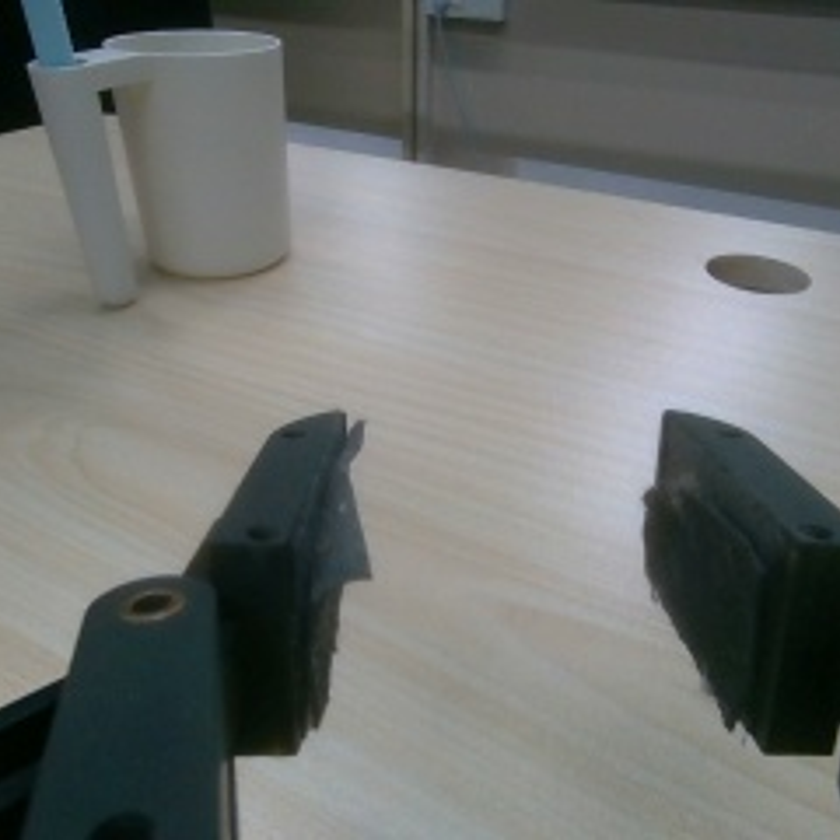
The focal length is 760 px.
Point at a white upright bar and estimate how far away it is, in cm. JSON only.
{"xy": [89, 183], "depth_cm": 29.8}
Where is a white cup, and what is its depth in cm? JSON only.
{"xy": [201, 148], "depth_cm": 32.0}
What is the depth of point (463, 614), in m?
0.19
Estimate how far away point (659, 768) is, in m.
0.16
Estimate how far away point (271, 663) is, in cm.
7.2
